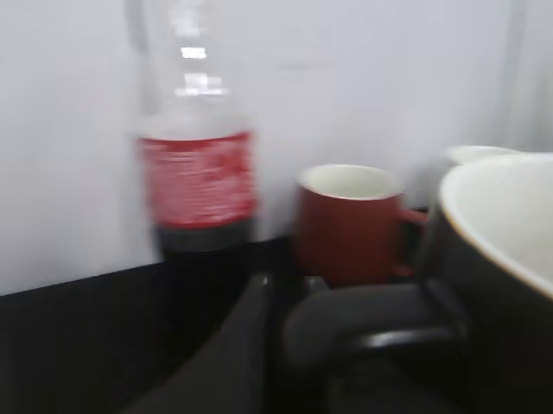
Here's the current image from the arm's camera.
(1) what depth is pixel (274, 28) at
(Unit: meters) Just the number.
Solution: 0.346
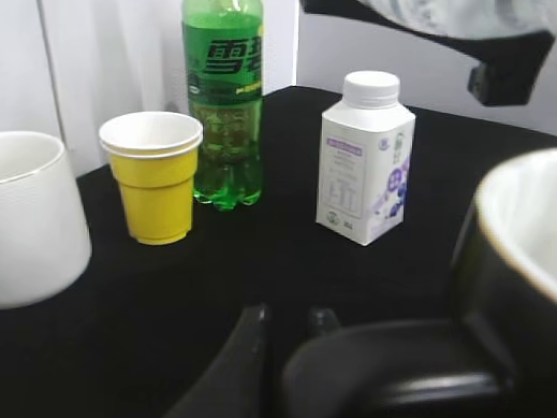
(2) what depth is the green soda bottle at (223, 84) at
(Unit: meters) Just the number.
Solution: 0.399
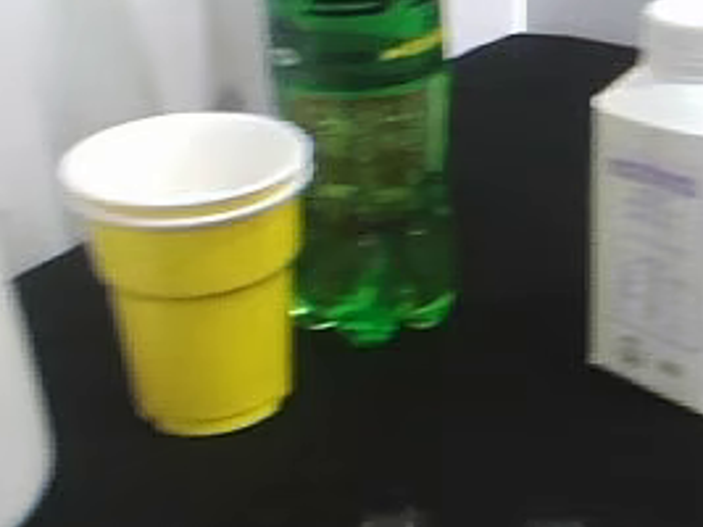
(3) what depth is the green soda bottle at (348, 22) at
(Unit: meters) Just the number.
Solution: 0.406
